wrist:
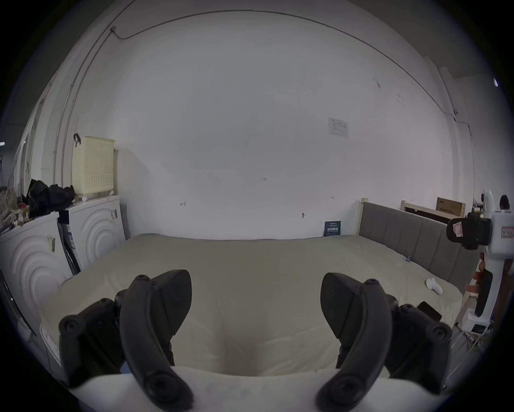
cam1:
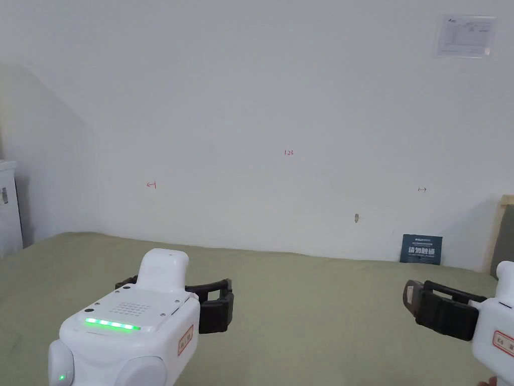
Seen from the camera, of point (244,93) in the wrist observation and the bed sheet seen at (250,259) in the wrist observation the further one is point (244,93) in the wrist observation.
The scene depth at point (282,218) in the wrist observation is 48.3 in.
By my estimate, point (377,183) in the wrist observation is 49.7 in from the camera.
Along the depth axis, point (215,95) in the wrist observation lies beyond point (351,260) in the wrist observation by 8.8 in.
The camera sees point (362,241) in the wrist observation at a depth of 40.0 in.
